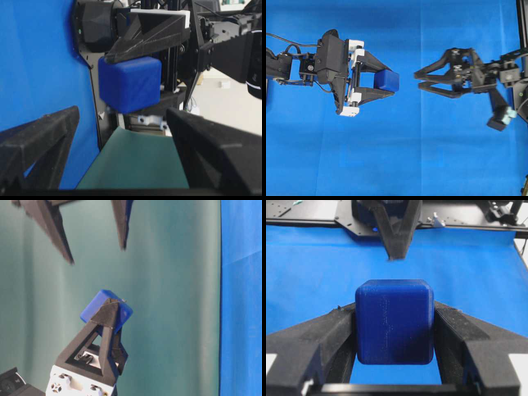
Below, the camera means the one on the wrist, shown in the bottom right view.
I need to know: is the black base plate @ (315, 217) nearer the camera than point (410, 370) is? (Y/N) N
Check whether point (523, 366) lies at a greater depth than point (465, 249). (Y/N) N
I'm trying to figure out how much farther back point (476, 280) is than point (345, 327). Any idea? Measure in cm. 39.2cm
